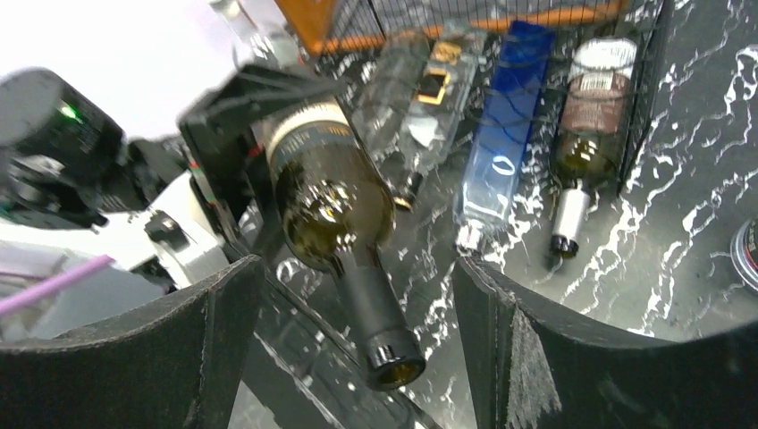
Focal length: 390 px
[request] As the camera sees it, are both 'the gripper isn't left of the blue bottle near (x=501, y=134)' and 'the blue bottle near (x=501, y=134) isn't right of the gripper' true?
A: yes B: no
[reply] B
[request] Splitting the photo into two halves along a vertical line through the gripper, is the blue bottle near (x=501, y=134) missing from the left or right part?
A: right B: left
[reply] B
